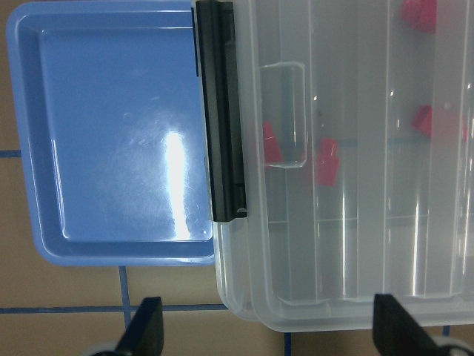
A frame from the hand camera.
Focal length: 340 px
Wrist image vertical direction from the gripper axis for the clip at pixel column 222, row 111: Up.
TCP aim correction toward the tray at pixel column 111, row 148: Left 7 inches and up 3 inches.
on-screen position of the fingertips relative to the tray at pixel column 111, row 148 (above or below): Below.
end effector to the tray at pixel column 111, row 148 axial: 12 inches.
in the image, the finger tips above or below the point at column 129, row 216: Below.
